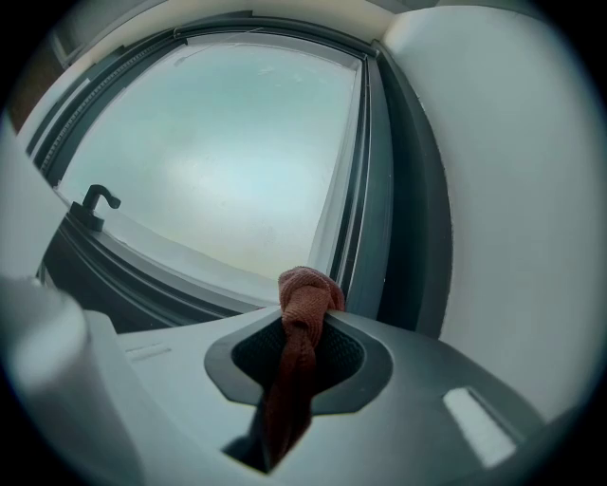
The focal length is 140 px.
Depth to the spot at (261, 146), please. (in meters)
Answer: I'd estimate 0.192 m.
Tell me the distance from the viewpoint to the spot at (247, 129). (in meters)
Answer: Approximately 0.191 m.
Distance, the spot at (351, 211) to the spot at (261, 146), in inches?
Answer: Roughly 6.6 in.
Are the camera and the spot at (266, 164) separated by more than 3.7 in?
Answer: yes
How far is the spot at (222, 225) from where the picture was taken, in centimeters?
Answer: I'd estimate 16.4 cm.
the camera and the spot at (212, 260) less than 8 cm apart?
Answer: no
